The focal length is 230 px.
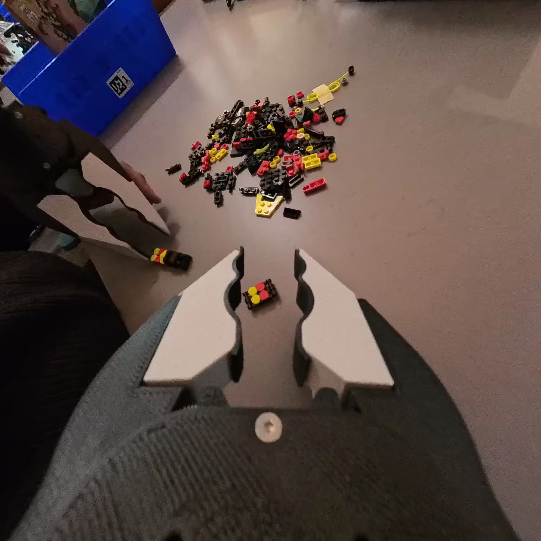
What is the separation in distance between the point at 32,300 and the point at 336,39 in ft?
1.487

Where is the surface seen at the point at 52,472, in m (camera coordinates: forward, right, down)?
(0.047, -0.045, 0.042)

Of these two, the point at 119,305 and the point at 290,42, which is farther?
the point at 290,42

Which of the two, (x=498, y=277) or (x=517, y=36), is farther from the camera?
(x=517, y=36)

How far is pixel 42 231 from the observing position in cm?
149.5

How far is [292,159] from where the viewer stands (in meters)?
0.245

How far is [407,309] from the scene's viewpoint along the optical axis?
161 millimetres

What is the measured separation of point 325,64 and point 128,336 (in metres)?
0.402

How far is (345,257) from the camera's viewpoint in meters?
0.190

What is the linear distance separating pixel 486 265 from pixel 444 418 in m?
0.150

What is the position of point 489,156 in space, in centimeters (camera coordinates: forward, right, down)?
(18.1, 17.4, -9.1)

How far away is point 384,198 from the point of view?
0.198 metres

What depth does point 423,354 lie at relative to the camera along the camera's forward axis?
0.148 m

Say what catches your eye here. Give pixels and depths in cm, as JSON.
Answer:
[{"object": "blue bin", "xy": [96, 67], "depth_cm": 38.8}]

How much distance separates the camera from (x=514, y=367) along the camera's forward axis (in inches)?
5.19

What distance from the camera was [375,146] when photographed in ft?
0.724

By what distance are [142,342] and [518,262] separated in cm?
22.0

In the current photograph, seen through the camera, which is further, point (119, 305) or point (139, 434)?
point (119, 305)
